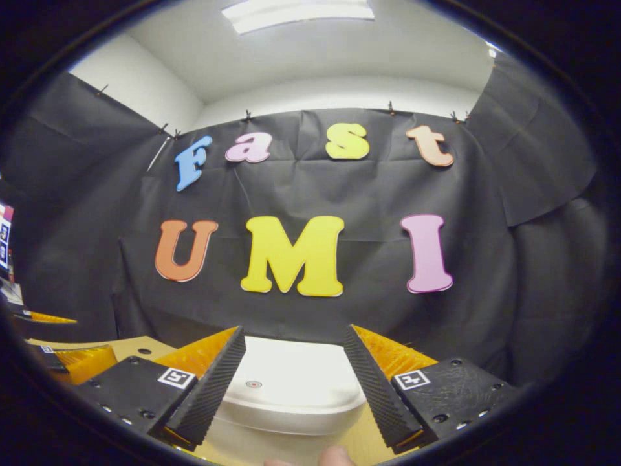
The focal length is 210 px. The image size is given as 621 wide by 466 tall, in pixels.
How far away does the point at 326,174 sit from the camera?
2.639 feet

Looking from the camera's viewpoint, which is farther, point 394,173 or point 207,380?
point 394,173

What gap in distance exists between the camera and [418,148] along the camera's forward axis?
746mm

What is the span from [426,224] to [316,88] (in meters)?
1.757

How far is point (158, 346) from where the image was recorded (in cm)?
56.7

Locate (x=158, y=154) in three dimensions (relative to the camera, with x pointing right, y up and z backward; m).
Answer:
(-0.991, 0.607, -0.987)

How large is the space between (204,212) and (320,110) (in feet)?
2.818

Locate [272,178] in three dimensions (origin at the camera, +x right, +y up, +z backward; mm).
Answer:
(-158, 257, -824)

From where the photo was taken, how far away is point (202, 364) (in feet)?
0.260

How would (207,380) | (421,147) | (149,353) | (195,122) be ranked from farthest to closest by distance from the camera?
1. (195,122)
2. (421,147)
3. (149,353)
4. (207,380)

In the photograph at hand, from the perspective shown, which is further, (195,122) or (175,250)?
(195,122)

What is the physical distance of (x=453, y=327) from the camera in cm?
51.8

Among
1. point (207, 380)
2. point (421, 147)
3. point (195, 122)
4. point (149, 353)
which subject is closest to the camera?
point (207, 380)

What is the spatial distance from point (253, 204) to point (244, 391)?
0.762 metres

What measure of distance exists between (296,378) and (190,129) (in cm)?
244.3

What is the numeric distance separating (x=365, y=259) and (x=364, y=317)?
21.6cm

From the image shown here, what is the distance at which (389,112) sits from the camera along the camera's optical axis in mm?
860

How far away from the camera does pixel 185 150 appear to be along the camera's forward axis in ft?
3.213

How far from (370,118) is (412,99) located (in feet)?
2.438

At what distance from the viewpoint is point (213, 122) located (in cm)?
158.6

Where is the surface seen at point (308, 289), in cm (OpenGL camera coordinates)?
(-0.4, -21.0, -65.3)

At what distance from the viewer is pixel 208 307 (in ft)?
2.157
